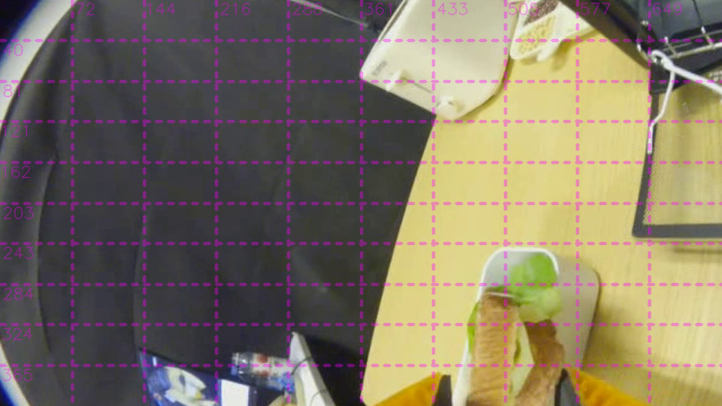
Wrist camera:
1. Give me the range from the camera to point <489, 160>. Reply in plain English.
I'd estimate 36.6 cm.
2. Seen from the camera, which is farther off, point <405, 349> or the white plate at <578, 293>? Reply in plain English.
That's point <405, 349>.
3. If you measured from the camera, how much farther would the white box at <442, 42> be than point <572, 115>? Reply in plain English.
About 9.3 cm.
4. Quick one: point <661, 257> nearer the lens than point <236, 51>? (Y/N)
Y
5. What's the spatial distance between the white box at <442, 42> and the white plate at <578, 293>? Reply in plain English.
Close to 32.5 cm.
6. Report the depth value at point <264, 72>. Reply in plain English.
Somewhere near 76.2 cm.
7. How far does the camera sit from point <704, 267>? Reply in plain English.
Point <704, 267> sits about 11.8 cm away.
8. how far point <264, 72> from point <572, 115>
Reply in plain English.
Around 69.4 cm.
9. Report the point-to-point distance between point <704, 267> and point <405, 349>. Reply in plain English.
Best guess: 33.3 cm.
